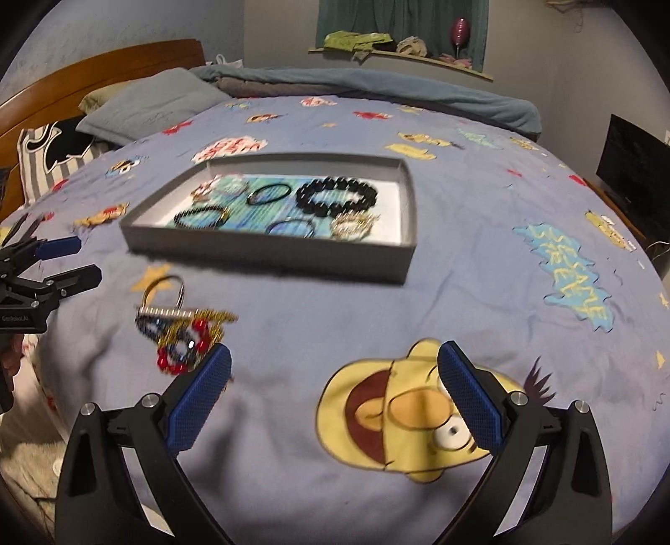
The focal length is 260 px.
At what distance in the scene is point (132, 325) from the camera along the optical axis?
0.564 feet

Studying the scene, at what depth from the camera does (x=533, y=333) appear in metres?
0.14

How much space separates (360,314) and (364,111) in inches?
32.56

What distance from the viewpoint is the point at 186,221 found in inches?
10.18

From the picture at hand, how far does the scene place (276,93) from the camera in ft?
3.25

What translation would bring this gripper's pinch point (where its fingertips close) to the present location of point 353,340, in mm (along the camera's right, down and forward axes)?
(12, 3, 24)

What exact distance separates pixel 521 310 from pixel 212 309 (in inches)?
9.65

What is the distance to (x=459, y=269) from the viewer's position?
7.68 inches

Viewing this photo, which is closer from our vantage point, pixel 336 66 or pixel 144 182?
pixel 144 182

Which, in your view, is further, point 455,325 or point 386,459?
point 455,325

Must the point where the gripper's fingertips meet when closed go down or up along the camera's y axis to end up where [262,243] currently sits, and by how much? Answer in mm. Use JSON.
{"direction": "up", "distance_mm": 59}

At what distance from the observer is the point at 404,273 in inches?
6.83

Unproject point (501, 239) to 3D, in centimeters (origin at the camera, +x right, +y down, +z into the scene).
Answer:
(18.0, -3.8, 22.9)

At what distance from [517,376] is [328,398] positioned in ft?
0.41

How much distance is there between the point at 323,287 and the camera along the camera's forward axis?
0.593 ft

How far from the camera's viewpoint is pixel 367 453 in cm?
11.3

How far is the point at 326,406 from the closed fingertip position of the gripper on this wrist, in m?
0.04

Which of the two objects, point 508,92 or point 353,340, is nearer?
point 353,340

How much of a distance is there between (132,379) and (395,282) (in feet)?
0.70

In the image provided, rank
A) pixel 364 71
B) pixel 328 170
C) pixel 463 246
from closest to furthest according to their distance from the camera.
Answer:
1. pixel 463 246
2. pixel 328 170
3. pixel 364 71

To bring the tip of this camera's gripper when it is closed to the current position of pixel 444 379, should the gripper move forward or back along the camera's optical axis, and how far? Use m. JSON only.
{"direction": "back", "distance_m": 0.030}

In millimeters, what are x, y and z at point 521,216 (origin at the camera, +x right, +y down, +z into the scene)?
(252, -77, 267)

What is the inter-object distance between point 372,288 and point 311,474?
125 mm

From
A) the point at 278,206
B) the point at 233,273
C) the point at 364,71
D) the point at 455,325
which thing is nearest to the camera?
the point at 455,325

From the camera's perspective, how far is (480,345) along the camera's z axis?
0.468ft

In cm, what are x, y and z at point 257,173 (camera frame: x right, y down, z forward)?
(-10.7, -14.6, 34.0)

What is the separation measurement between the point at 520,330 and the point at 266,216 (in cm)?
25.4
